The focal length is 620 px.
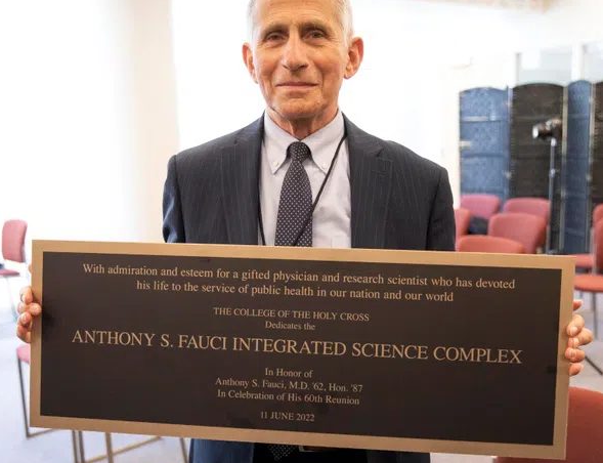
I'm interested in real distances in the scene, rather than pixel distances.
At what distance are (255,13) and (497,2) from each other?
24.8 ft

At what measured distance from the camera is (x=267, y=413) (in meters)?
1.15

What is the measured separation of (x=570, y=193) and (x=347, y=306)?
7785 millimetres

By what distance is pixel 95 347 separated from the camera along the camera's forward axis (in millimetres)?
1182

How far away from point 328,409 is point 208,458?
357 millimetres

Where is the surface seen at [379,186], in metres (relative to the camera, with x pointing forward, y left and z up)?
(1.35, -0.17, 0.10)

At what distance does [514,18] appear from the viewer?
8.95 m

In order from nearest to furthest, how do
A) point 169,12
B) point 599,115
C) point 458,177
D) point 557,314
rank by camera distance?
point 557,314 → point 169,12 → point 599,115 → point 458,177

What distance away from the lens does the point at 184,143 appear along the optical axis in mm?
6877

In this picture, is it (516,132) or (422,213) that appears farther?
(516,132)

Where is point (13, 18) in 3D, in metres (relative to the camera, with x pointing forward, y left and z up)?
(6.14, 2.86, 2.12)

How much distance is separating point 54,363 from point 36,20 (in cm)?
587

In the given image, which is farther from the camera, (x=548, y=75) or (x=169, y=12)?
(x=548, y=75)

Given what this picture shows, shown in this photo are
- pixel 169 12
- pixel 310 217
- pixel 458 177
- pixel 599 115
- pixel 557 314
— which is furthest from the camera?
pixel 458 177

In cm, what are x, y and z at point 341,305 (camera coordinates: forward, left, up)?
(113, -7, -14)

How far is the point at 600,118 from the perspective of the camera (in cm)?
744

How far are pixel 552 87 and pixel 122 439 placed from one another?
6.73 metres

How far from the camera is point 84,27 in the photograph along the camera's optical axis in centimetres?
578

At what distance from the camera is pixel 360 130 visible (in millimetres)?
1476

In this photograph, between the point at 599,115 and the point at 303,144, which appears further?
the point at 599,115

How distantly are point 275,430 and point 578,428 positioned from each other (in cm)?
78

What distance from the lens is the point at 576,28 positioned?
27.4 feet

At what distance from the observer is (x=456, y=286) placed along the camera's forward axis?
1114 millimetres
